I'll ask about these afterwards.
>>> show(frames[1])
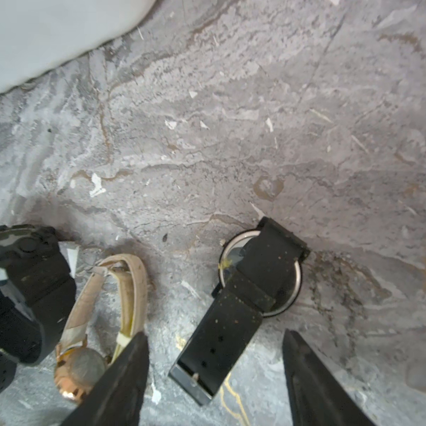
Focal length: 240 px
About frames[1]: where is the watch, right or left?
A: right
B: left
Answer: B
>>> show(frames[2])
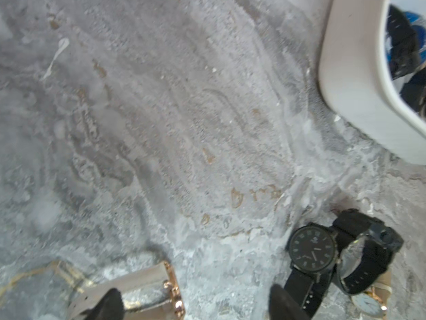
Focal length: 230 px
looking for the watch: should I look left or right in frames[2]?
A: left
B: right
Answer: B
